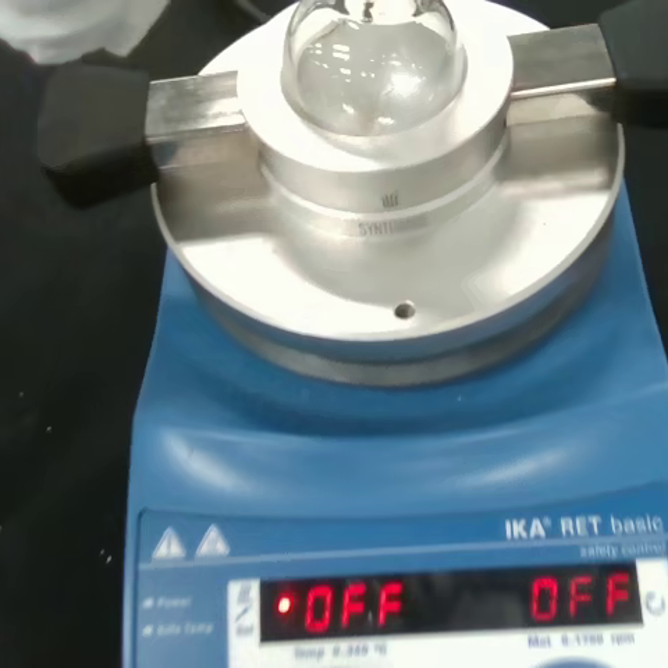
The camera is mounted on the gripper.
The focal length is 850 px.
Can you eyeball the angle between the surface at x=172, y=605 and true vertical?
69 deg.

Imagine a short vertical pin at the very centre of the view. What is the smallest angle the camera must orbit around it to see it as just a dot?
34 deg.

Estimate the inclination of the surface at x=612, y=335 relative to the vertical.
86 deg.

